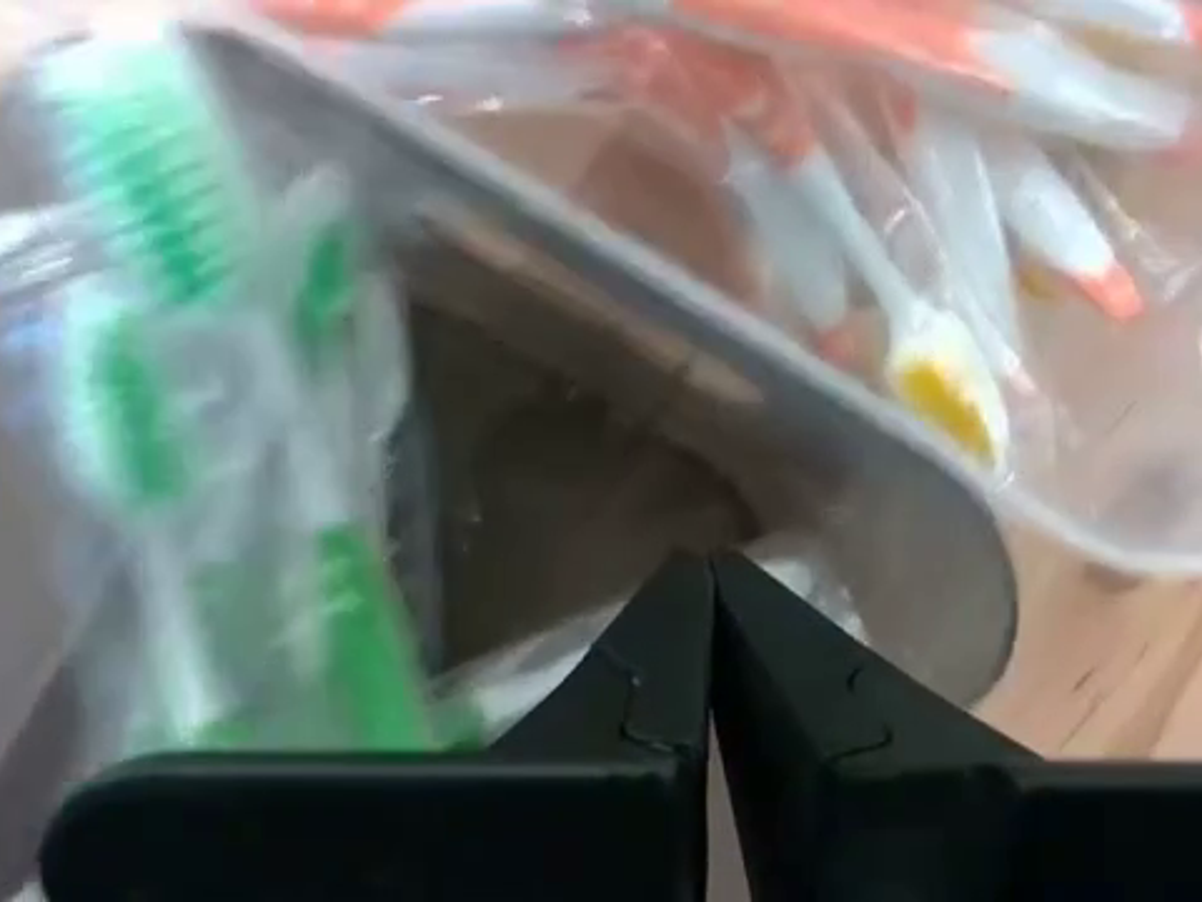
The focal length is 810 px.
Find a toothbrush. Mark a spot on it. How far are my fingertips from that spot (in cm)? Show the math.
Where the fingertips would meet: at (705, 601), depth ≈ 11.0 cm
Toothbrush: at (1055, 229), depth ≈ 18.4 cm
Ahead = object depth - fingertip depth = 18.4 - 11.0 = 7.4 cm
Right of the fingertips ≈ 8.7 cm
Down from the fingertips ≈ -7.1 cm
Total distance = √(ahead² + right² + down²) = √(7.4² + 8.7² + (-7.1)²) = 13.4 cm
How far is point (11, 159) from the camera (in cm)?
16.5
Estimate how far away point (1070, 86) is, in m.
0.181
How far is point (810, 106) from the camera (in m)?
0.176
